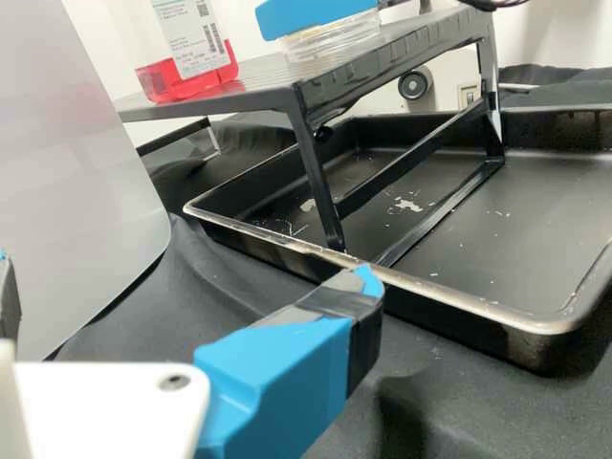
the surface at (429, 412) camera distance (centimeters) = 20.6
the surface at (501, 214) range from camera (centimeters) = 34.2
the surface at (178, 229) depth from viewpoint (centimeters) = 43.9
measured depth of the surface at (482, 46) (centimeters) = 38.1
depth reading for the surface at (553, 439) (centimeters) = 18.0
the surface at (372, 413) depth estimate (centimeters) = 21.5
